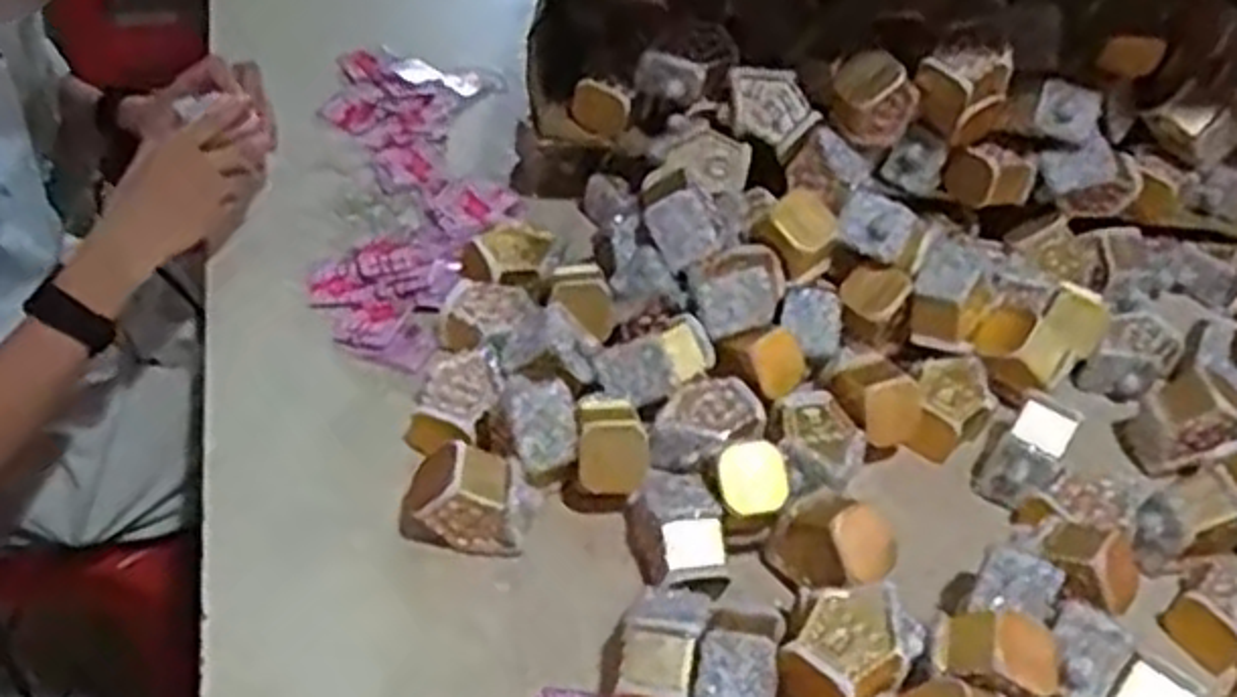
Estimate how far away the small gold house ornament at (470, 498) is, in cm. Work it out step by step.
Endpoints: (400, 509), (527, 510)
Physical span ≈ 8.6 cm
Span in pixels = √((527 − 400)² + (510 − 509)²) = 127 px
Focal length ≈ 1180 px
Distance = focal length × physical span ÷ span in pixels = 1180 × 8.6 ÷ 127 = 79.9 cm
